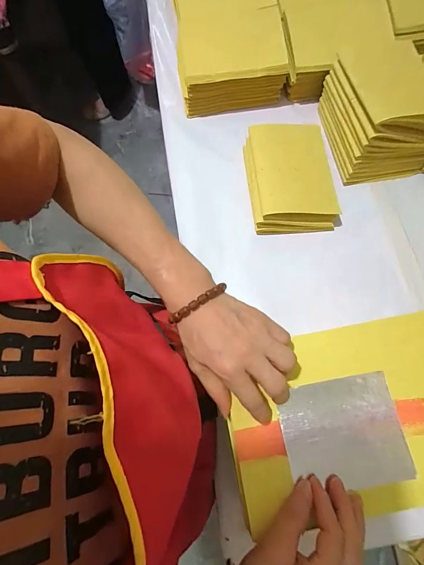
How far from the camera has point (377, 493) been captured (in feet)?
0.955

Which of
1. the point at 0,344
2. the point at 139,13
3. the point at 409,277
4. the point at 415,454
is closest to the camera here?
the point at 0,344

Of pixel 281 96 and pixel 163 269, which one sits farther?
pixel 281 96

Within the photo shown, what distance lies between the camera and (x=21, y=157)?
0.787 ft

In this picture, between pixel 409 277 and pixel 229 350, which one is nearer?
pixel 229 350

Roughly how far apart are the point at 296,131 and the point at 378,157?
122 mm

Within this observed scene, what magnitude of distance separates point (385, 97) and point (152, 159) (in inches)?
58.54

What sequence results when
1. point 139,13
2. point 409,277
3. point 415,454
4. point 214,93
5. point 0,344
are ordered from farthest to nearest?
point 139,13 > point 214,93 > point 409,277 > point 415,454 > point 0,344

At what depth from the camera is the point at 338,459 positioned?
0.304m

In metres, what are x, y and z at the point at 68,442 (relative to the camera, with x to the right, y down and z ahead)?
(-0.071, 0.078, 0.165)

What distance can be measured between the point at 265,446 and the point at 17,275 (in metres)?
0.252

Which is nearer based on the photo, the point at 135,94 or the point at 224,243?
the point at 224,243

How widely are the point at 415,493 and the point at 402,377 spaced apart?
0.307 feet

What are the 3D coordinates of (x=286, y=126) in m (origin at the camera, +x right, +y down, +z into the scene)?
(0.115, -0.240, 0.489)

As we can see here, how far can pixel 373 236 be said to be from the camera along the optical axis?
0.496 metres

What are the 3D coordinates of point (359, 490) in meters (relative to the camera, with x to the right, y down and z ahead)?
(0.128, 0.180, 0.295)

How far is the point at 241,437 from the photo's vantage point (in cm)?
30.5

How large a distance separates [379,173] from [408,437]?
37.3cm

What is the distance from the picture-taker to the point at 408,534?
0.362 metres

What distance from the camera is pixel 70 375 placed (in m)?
0.177

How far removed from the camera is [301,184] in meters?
0.448

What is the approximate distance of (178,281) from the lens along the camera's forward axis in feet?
0.978

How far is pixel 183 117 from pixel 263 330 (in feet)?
1.470
